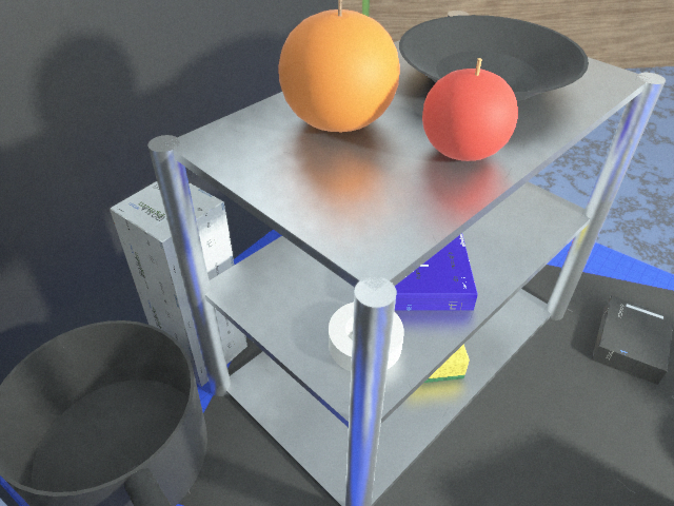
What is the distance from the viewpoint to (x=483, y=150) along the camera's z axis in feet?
1.166

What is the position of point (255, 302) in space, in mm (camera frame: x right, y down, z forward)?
(-70, 42, 483)

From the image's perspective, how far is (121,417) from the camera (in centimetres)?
56.8

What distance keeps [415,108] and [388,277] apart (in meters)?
0.186

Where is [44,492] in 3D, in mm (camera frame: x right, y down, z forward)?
(-219, 179, 421)

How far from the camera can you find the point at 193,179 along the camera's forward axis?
2.426 feet

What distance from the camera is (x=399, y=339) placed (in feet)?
1.412

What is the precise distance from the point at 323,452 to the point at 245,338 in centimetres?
15.9

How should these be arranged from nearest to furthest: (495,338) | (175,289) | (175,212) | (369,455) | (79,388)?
(369,455) → (175,212) → (175,289) → (79,388) → (495,338)

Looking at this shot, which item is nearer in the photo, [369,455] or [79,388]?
[369,455]

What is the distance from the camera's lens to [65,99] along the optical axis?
1.805 ft

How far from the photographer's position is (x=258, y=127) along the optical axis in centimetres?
41.1

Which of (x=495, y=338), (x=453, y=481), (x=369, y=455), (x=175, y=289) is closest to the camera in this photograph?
(x=369, y=455)

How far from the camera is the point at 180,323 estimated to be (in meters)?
0.534

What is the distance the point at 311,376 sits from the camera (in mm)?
428

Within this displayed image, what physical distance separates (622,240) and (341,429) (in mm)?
1979

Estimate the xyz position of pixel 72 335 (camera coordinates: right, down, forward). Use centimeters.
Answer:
(-25.2, 7.9, 53.5)

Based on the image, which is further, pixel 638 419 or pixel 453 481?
pixel 638 419

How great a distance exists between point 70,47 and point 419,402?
0.487m

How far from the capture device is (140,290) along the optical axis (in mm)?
554

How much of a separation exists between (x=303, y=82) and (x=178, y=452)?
319 mm

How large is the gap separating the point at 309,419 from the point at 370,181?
0.297m
